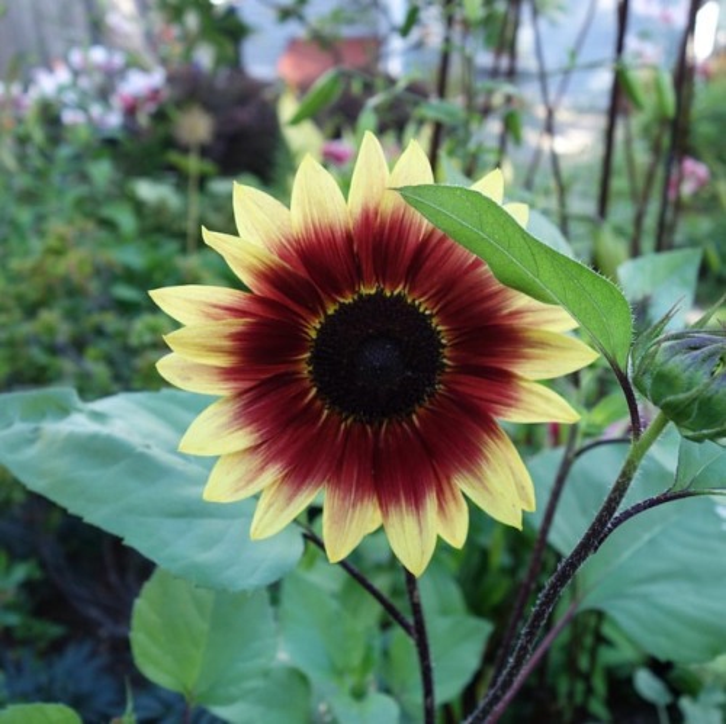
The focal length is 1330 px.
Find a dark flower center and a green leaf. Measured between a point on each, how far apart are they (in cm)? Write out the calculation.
Dark flower center: at (376, 357), depth ≈ 40.3 cm
Green leaf: at (529, 264), depth ≈ 33.8 cm
Difference across the image ≈ 4.5 cm
Depth difference = 40.3 - 33.8 = 6.5 cm
Total distance = √(difference across the image² + depth difference²) = √(4.5² + 6.5²) = 7.9 cm
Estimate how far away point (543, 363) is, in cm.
37.7
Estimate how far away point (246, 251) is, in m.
0.37
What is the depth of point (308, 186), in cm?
36.7
